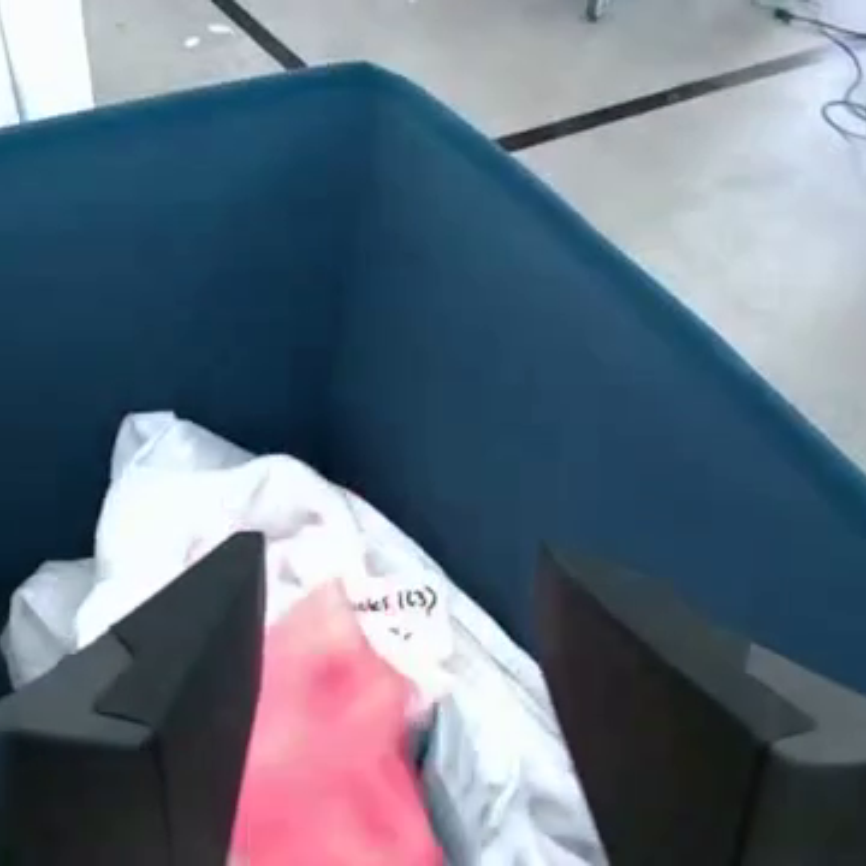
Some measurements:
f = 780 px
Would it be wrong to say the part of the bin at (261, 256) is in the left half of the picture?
No

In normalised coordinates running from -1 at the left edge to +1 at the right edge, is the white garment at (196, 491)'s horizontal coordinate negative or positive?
Negative

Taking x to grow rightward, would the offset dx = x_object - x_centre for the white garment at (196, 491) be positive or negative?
Negative

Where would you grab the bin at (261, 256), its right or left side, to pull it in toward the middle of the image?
Right

